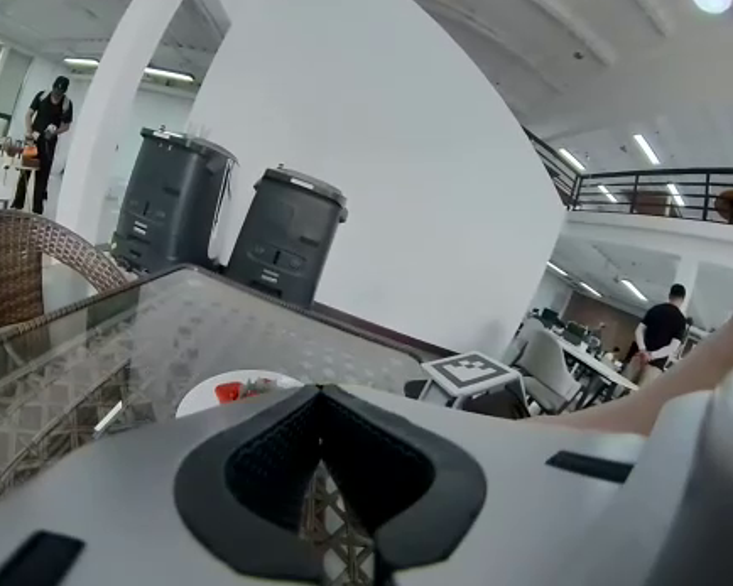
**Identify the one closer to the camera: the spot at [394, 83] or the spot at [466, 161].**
The spot at [394, 83].

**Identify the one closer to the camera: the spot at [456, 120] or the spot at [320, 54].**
The spot at [320, 54].

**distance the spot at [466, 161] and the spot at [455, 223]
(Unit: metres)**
0.57 m.

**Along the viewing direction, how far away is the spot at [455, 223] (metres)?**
2.23 m.

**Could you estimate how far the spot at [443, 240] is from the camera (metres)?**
2.26 m.

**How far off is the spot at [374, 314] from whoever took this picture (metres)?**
2.38 m.

